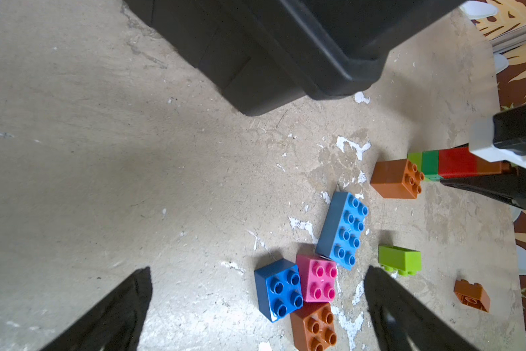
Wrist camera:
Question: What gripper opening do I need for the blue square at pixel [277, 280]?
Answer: About 3.6 centimetres.

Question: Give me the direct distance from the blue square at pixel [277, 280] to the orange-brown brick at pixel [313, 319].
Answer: About 5.0 centimetres.

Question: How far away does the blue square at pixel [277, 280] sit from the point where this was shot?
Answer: About 17.5 centimetres.

